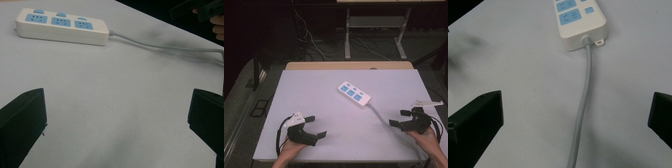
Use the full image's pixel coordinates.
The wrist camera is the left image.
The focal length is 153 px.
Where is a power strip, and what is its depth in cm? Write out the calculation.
Location: (61, 26)
Opposite edges: (15, 21), (108, 32)
Size in the image = sqrt((108 - 15)**2 + (32 - 21)**2) = 94 px
Real size ~ 16.2 cm
Distance from the camera = focal length * real size / size in the image = 153 * 16.2 / 94 = 26.4 cm
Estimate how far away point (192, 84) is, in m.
0.28
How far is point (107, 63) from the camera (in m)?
0.27
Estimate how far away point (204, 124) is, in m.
0.08
